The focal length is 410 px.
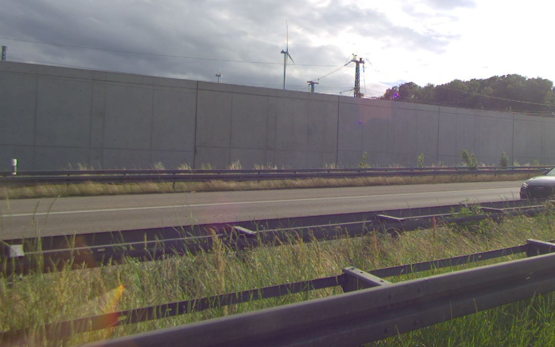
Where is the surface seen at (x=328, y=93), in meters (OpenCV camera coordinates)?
(3.61, -5.41, 28.31)

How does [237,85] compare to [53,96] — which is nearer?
[53,96]

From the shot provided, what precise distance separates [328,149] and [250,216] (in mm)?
19302

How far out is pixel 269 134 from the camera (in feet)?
87.3

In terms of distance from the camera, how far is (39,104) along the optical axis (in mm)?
21404

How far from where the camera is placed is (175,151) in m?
24.3

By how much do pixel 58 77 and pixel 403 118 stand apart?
76.1 ft

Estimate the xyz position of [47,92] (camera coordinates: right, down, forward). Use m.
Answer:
(-11.47, -3.95, 21.51)

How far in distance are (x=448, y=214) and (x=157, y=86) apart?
826 inches

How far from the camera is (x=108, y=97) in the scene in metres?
22.6

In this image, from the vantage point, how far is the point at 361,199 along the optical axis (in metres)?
13.1

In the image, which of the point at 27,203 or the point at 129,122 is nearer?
the point at 27,203

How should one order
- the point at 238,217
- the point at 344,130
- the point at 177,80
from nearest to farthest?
the point at 238,217, the point at 177,80, the point at 344,130

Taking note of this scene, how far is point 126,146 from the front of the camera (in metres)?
23.2

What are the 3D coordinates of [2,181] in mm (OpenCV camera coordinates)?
(-9802, 260, 15757)

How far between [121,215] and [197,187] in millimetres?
8135

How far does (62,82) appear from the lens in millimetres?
21742

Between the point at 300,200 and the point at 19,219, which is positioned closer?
the point at 19,219

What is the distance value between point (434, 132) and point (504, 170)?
6.44 meters

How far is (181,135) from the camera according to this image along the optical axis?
24.4 m

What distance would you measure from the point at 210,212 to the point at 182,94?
15197 millimetres

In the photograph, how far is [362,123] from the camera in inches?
1165

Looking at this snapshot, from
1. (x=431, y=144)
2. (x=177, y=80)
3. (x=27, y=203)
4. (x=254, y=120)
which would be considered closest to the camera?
(x=27, y=203)
